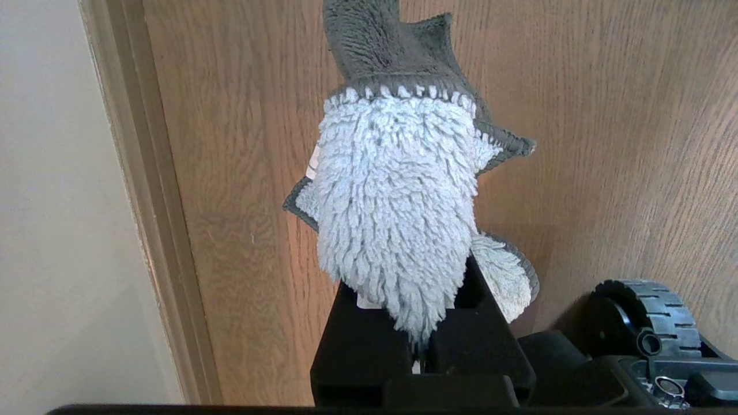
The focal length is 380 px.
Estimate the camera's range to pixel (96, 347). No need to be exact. Somewhere near 374 mm.
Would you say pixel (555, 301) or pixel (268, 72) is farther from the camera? The more distant is pixel (555, 301).
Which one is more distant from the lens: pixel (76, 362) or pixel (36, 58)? It would be pixel (76, 362).
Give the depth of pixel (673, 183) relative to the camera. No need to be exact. Its depth is about 469 mm.
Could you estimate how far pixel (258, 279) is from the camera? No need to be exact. 536 mm or so.
